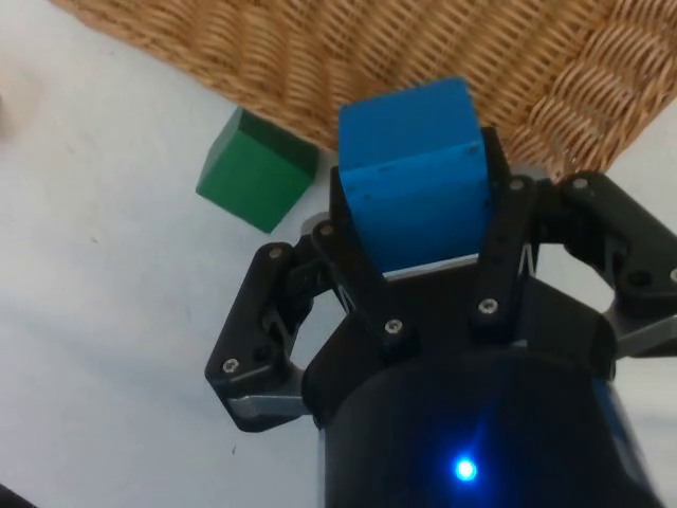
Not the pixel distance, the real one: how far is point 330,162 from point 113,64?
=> 13.5 cm.
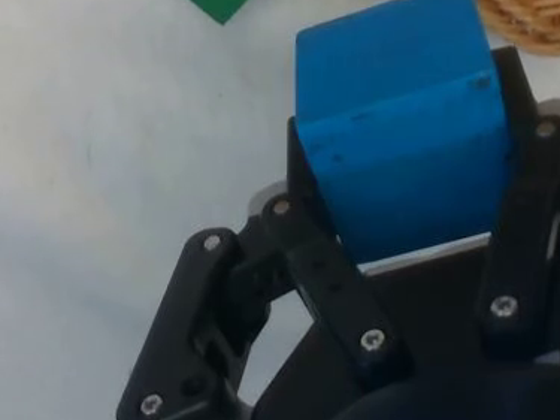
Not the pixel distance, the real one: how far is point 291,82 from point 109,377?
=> 25.5 cm.
